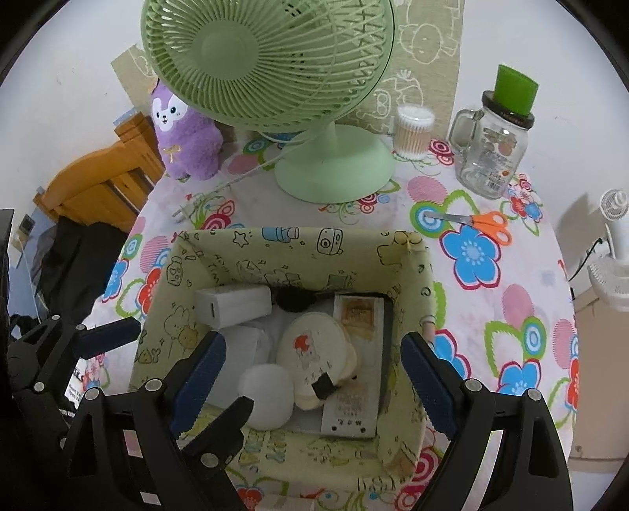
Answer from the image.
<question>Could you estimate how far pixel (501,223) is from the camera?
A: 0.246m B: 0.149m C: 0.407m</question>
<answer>A</answer>
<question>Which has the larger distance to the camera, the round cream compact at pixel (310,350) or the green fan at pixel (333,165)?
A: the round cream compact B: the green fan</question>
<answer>B</answer>
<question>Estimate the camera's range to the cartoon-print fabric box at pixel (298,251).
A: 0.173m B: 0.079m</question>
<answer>A</answer>
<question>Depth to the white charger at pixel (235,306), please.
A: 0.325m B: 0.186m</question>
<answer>B</answer>
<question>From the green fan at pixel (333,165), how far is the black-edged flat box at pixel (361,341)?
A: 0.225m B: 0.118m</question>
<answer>A</answer>
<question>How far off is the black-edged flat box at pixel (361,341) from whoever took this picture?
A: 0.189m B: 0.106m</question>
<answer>A</answer>
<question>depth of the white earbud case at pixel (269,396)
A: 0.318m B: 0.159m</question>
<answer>B</answer>
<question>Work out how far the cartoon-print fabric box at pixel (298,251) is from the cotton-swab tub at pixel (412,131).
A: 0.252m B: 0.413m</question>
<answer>A</answer>
